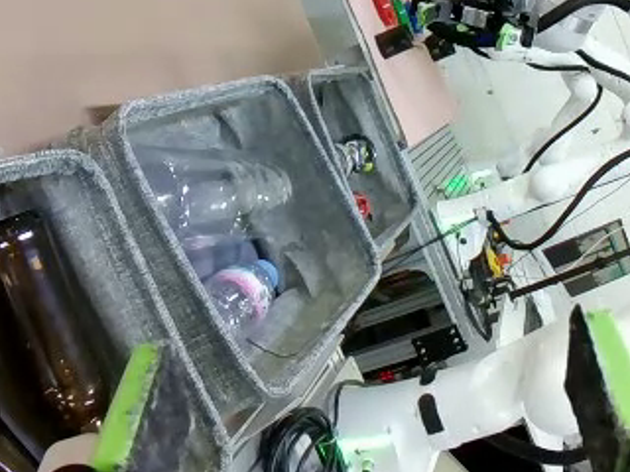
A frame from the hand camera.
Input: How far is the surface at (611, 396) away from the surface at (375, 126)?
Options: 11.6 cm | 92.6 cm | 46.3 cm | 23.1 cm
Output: 92.6 cm
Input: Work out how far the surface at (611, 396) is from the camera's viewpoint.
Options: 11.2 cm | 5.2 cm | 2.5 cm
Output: 11.2 cm
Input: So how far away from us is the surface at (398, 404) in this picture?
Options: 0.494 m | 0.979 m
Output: 0.979 m
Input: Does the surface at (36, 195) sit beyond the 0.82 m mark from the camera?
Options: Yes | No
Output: No
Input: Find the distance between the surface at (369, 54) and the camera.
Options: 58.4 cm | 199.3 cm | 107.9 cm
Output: 199.3 cm
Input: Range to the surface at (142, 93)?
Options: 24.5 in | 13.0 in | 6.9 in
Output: 24.5 in
